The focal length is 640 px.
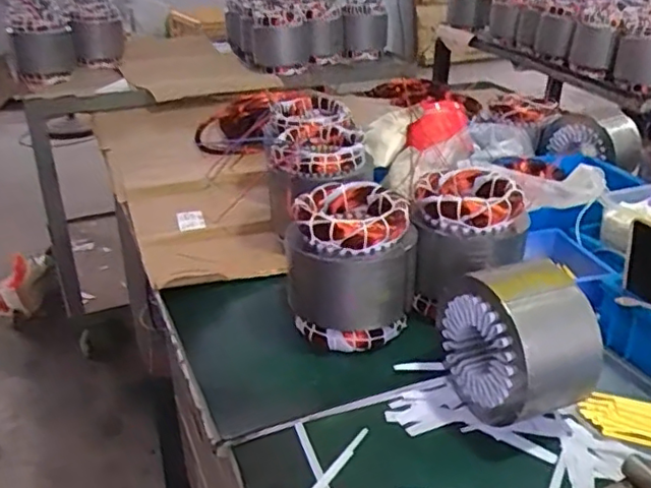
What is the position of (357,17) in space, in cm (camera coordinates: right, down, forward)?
(10.1, -71.5, 201.1)

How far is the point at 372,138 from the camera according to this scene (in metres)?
1.129

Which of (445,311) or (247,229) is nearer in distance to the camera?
(445,311)

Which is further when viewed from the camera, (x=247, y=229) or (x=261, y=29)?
(x=261, y=29)

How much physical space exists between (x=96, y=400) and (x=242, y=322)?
4.052 feet

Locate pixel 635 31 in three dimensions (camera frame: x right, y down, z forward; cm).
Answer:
(80.1, -55.1, 164.8)

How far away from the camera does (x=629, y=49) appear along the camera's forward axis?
1.683 metres

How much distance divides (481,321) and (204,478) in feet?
1.858

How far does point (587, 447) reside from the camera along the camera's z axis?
2.096 feet

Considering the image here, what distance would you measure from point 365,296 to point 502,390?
0.177 m

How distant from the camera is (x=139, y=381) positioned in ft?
6.042

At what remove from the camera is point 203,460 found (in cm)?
97.6

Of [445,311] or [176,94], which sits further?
[176,94]

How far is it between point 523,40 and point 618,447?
1.763 meters

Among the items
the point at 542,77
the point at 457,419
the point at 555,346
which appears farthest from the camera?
the point at 542,77

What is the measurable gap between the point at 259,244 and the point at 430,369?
428 millimetres

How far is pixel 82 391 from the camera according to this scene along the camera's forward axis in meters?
1.871

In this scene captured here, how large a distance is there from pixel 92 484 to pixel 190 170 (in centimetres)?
87.1

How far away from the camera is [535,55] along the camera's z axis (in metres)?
2.010

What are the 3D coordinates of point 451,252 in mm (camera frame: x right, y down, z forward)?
(152, 10, 770)

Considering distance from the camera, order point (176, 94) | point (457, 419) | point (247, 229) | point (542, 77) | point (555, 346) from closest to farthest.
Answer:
1. point (555, 346)
2. point (457, 419)
3. point (247, 229)
4. point (176, 94)
5. point (542, 77)

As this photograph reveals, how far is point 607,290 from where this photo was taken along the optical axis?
2.496 ft

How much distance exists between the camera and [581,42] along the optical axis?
1813mm
